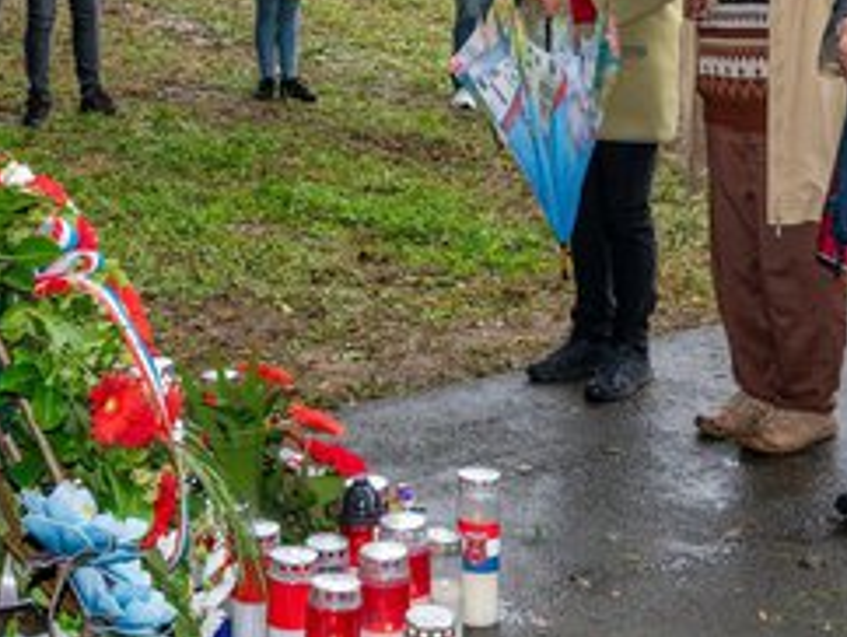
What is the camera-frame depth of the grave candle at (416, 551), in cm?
377.3
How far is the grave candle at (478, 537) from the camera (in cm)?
403.1
